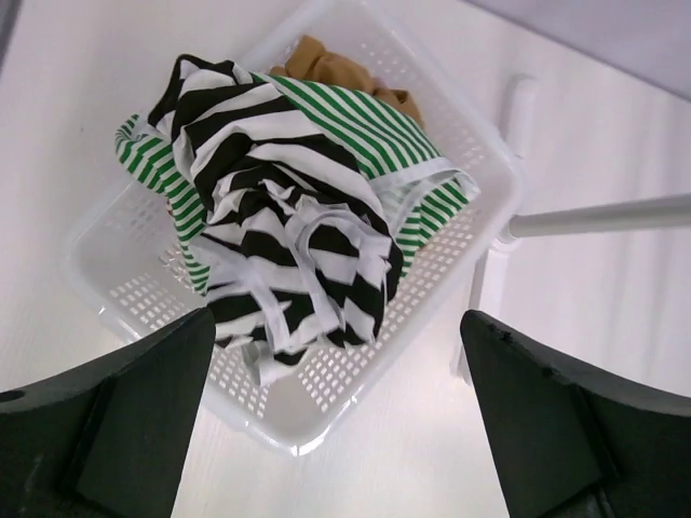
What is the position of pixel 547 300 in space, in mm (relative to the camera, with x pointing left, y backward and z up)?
(-255, -531, -48)

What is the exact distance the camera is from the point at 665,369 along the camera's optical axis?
1.894 feet

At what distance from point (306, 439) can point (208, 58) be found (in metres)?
0.386

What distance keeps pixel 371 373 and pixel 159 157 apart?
0.807 feet

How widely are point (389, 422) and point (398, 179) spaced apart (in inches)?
11.34

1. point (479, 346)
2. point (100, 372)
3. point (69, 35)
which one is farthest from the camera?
point (69, 35)

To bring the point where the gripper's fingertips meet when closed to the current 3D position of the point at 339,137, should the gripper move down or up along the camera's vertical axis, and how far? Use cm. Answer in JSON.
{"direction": "up", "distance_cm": 11.2}

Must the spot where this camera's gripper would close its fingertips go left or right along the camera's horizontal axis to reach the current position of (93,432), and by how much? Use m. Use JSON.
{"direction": "left", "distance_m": 0.044}

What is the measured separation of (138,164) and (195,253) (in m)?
0.079

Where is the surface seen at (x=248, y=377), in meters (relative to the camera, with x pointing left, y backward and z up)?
(0.092, -0.392, -0.106)

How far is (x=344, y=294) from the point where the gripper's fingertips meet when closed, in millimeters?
148

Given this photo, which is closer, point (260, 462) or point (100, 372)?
point (100, 372)

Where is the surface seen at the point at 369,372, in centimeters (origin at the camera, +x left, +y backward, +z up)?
(-2.0, -36.8, -9.6)

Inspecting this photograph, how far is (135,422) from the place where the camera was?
0.091 metres

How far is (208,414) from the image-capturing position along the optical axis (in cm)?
43.5

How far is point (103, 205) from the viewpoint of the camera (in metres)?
0.317

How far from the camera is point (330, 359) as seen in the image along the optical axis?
0.412m

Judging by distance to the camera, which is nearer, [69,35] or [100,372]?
[100,372]

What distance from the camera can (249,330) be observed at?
30.2cm

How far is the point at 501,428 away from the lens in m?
0.113

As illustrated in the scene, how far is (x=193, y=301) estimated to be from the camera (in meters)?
0.419

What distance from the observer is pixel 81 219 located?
315mm

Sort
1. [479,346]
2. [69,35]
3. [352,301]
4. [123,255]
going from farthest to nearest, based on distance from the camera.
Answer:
1. [69,35]
2. [123,255]
3. [352,301]
4. [479,346]

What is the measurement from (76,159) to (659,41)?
26.32 inches

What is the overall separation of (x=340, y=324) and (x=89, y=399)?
9.46 inches

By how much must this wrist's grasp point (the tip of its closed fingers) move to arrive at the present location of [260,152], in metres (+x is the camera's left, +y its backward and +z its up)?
(0.057, -0.136, 0.094)
